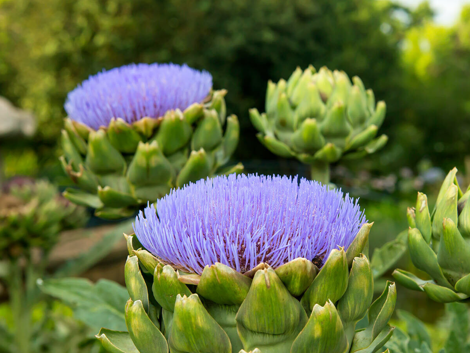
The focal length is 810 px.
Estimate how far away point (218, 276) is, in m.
0.35
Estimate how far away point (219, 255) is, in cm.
36.9
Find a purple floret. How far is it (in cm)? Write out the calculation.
Pixel: (248, 222)
Edge pixels: (134, 229), (363, 215)
Size in pixels = √((363 - 134)² + (229 - 215)²) = 229 px
Real size ≈ 10.6 cm
Depth = focal length × real size / size in pixels = 810 × 10.6 / 229 = 37.5 cm
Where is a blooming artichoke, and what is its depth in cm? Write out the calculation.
Pixel: (252, 298)
Edge pixels: (100, 331), (392, 284)
Size in pixels = √((392 - 100)² + (331 - 284)²) = 296 px
Real size ≈ 13.3 cm
Depth = focal length × real size / size in pixels = 810 × 13.3 / 296 = 36.4 cm
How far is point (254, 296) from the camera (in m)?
0.35
